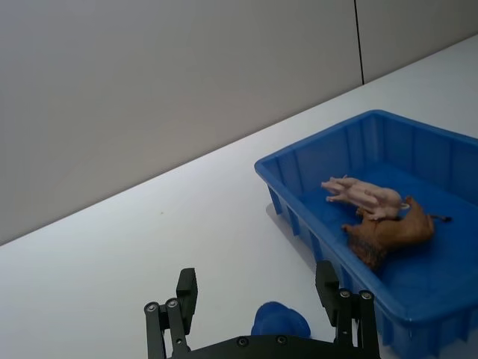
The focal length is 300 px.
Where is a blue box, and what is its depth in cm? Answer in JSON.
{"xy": [426, 288], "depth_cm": 22.8}
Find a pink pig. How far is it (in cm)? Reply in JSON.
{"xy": [382, 202], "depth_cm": 27.7}
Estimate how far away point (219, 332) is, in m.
0.255
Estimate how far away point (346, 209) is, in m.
0.330
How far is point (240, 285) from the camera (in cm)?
29.3
